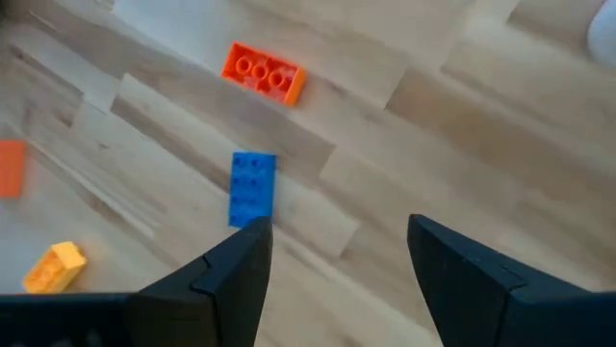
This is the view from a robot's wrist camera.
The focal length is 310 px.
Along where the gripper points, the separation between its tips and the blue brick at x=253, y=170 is 0.147 m.
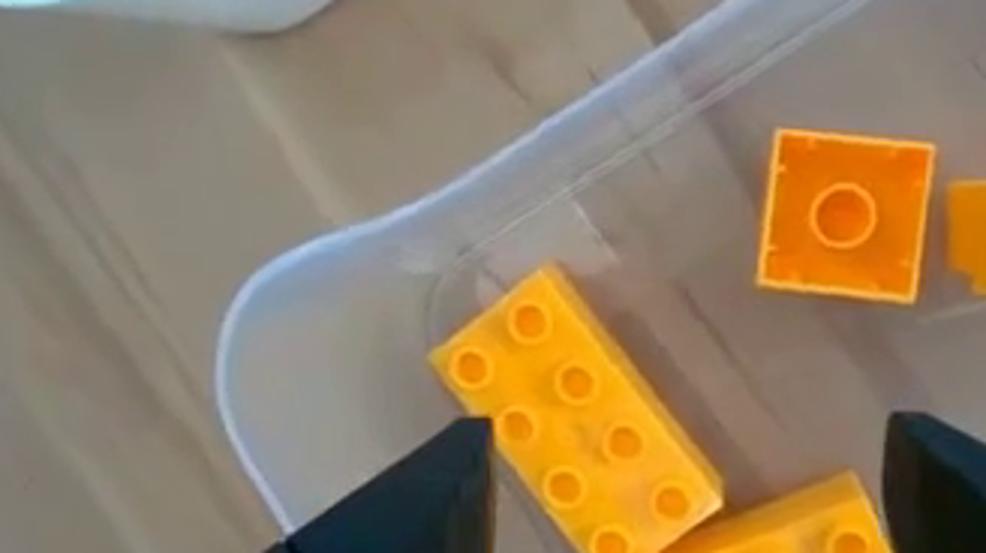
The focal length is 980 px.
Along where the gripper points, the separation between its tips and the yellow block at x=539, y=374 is 0.092 m.
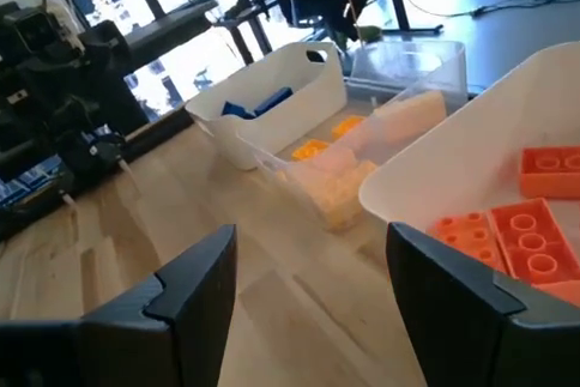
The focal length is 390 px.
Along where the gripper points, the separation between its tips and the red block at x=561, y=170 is 0.146 m.
